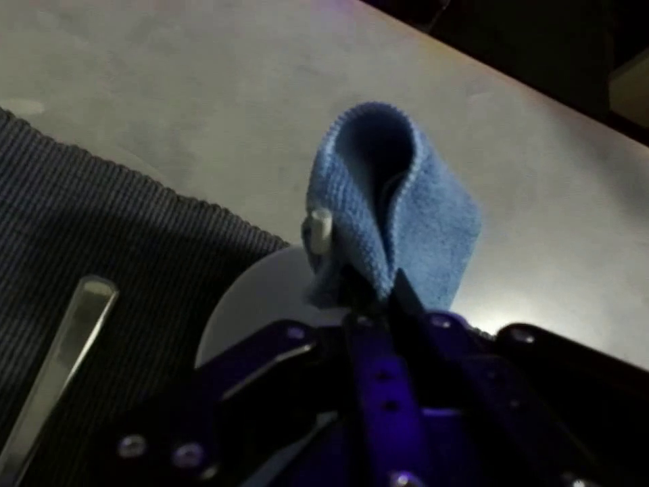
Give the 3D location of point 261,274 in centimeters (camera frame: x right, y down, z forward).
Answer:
(-2.9, 1.5, 22.8)

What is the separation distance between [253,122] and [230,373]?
184mm

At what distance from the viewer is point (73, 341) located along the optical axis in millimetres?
188

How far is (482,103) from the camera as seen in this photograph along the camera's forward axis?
339 millimetres

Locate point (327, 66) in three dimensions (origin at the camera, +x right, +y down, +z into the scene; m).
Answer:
(0.001, -0.105, 0.296)

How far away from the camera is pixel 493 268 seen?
29.5 centimetres

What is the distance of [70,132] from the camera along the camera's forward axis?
0.220 meters

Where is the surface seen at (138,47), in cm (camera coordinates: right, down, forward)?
(-9.5, -10.0, 24.8)

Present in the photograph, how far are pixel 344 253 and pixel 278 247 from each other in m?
0.097

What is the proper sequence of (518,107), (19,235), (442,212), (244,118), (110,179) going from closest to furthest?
(442,212) < (19,235) < (110,179) < (244,118) < (518,107)

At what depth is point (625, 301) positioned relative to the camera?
331mm

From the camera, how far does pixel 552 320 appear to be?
0.300m

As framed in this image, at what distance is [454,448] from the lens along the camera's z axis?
0.289 feet

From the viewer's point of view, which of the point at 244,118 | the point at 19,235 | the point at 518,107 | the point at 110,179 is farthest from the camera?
the point at 518,107

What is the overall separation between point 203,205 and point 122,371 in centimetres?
8.3

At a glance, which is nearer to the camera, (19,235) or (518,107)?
(19,235)

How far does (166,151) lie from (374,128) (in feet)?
0.414

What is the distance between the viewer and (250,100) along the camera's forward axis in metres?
0.266

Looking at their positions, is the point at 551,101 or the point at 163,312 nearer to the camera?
the point at 163,312

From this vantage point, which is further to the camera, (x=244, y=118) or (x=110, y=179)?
(x=244, y=118)

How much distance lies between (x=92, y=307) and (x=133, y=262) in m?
0.026

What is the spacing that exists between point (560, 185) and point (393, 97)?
13.1 cm

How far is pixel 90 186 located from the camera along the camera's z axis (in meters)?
0.213
